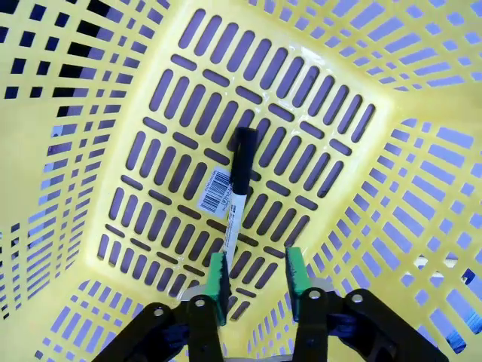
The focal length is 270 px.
| width across the black cap seen at 246,136 (cm) | 1.4 |
| farther from lens, the basket seen at 129,94 or the barcode label seen at 215,199 | barcode label |
| longest extent of the black cap seen at 246,136 (cm) | 5.0 |
| the black cap seen at 246,136 distance from viewpoint (cm) | 19.0 |
